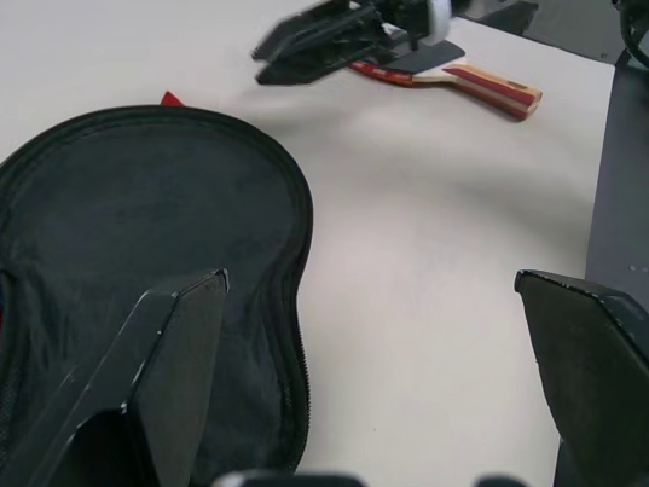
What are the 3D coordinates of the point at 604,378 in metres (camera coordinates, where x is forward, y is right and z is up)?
(0.072, 0.043, -0.021)

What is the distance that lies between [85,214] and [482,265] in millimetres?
256

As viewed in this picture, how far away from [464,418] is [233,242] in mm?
161

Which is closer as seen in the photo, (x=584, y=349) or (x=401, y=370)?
(x=584, y=349)

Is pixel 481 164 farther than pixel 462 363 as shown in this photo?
Yes

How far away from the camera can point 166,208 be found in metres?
0.291

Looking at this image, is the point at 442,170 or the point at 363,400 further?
the point at 442,170

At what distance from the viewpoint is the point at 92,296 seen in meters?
0.230

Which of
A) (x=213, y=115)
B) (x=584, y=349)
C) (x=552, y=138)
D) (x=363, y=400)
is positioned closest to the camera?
(x=584, y=349)

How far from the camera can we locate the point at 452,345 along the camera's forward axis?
0.273 metres

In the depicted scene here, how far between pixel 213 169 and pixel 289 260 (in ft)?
0.269

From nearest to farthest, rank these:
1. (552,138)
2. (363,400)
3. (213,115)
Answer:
(363,400)
(213,115)
(552,138)

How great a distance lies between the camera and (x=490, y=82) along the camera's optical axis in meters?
0.480

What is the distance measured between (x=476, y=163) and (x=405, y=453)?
27.6cm

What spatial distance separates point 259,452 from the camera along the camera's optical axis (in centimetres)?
20.1

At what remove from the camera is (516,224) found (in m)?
0.364

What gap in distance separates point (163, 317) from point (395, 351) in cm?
20.9

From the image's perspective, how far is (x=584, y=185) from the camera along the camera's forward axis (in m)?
0.418

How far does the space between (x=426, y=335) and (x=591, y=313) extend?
205mm

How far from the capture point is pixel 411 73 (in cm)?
49.1

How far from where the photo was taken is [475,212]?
0.367m

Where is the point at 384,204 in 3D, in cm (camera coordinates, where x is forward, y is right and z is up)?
(35.7, 4.5, 2.9)

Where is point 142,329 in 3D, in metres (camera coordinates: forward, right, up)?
(0.069, -0.026, -0.012)
